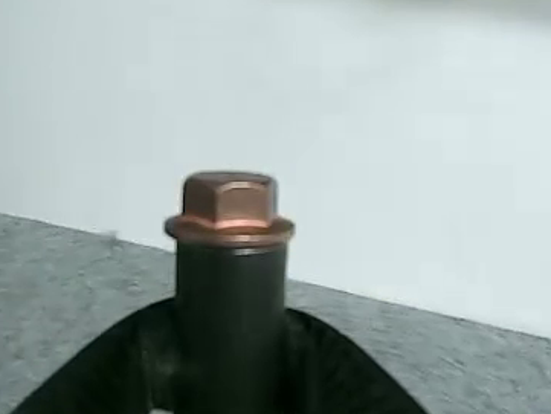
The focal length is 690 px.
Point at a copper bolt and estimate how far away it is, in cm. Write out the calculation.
Location: (228, 207)
Edge pixels: (229, 171), (229, 245)
Size in the image = 245 - 171 = 74 px
Actual size: about 1.1 cm
Distance = focal length * actual size / size in the image = 690 * 1.1 / 74 = 10.3 cm
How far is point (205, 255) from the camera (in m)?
0.10
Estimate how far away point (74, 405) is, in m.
0.09
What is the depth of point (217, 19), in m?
0.46
